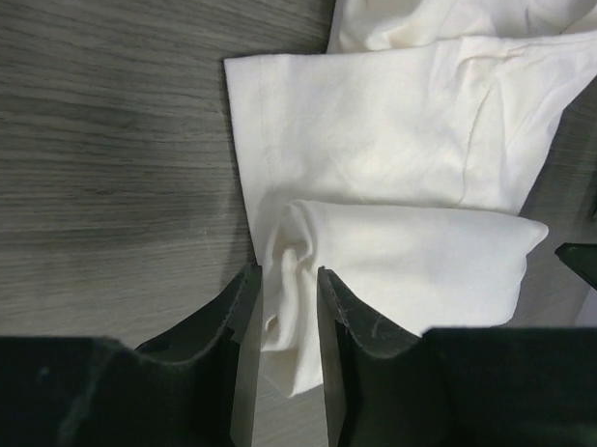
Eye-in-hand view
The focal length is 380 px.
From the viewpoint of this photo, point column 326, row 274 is 5 inches away.
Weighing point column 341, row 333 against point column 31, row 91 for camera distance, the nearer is point column 341, row 333.
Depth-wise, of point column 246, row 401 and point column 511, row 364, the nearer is point column 511, row 364.
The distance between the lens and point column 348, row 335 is 3 inches.
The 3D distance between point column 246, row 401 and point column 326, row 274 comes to 2 inches.
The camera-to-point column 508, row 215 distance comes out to 11 inches.
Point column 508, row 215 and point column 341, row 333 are 10 inches apart.
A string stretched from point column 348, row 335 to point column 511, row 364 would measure 2 inches.
